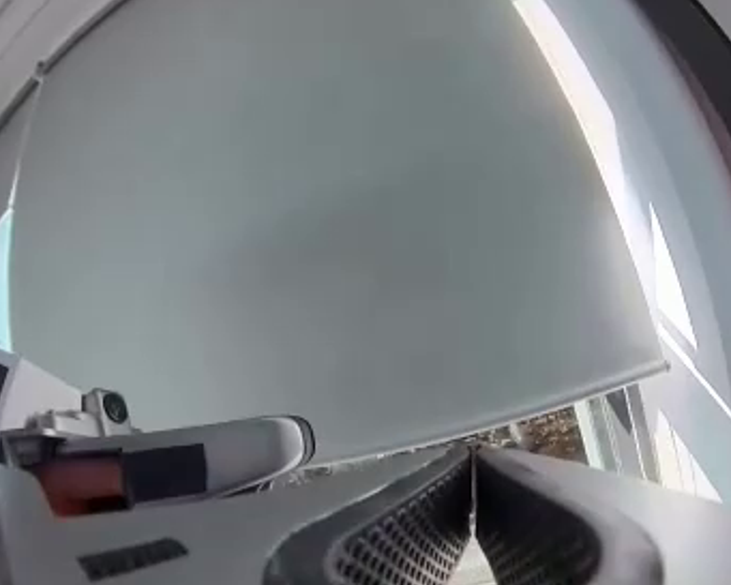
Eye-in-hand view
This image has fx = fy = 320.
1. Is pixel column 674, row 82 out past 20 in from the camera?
No
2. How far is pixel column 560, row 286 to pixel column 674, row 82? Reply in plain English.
Best guess: 11.8 in.
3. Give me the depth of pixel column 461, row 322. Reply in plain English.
I'd say 15.5 in.
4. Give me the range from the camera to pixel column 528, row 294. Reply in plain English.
14.4 in, roughly.
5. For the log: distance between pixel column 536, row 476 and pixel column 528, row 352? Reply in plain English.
Around 12.8 in, point to point.
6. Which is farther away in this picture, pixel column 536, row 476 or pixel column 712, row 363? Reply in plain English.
Probably pixel column 712, row 363.
